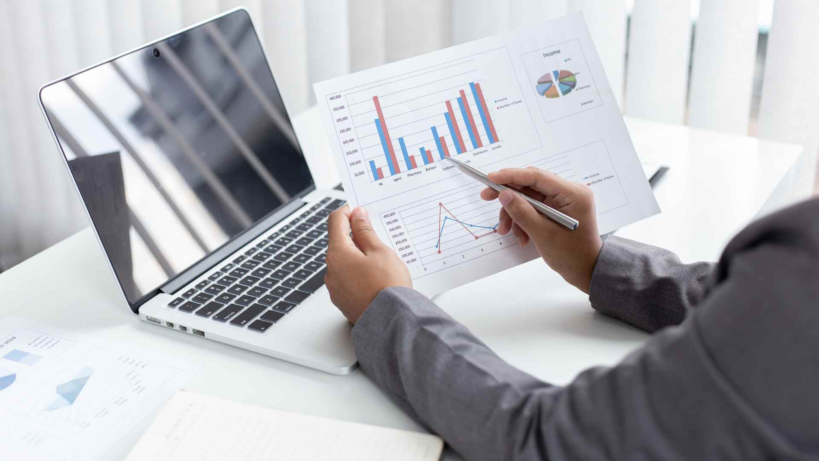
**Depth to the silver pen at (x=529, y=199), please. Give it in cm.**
about 101.6 centimetres

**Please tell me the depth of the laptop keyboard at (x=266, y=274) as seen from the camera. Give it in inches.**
about 42.3 inches

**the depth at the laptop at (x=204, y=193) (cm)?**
about 112.2 centimetres

